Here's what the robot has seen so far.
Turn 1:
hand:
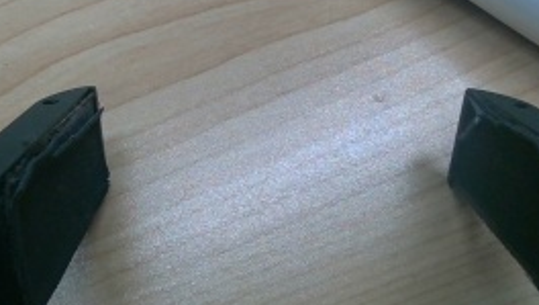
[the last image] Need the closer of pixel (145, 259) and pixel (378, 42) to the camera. pixel (145, 259)
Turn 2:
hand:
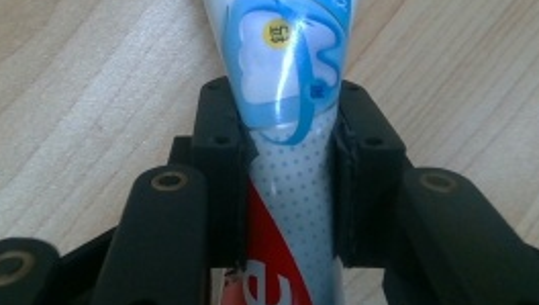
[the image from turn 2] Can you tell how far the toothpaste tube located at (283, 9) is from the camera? approx. 9 cm
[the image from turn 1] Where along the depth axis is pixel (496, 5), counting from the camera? approx. 11 cm
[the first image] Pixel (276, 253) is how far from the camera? approx. 10 cm
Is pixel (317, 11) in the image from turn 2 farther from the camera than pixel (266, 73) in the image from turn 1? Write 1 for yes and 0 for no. 0
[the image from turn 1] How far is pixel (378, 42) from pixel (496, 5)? approx. 3 cm
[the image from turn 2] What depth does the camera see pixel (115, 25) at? approx. 12 cm
